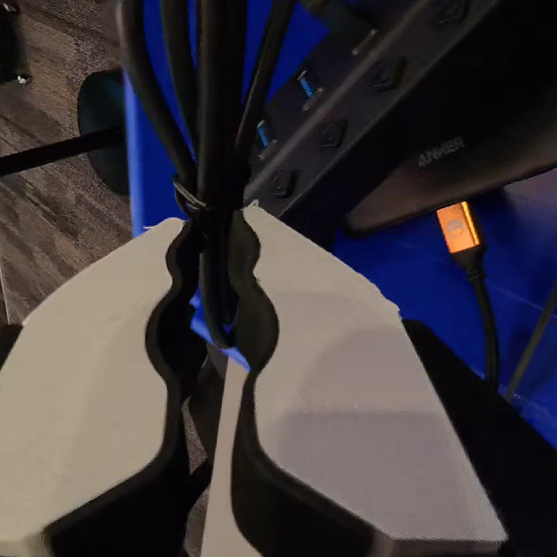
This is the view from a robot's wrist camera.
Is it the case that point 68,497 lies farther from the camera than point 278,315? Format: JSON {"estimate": false}
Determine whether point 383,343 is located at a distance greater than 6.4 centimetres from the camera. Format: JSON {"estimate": true}
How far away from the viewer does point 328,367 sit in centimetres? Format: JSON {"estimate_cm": 8.7}
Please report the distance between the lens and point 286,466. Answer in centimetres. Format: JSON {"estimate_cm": 7.1}
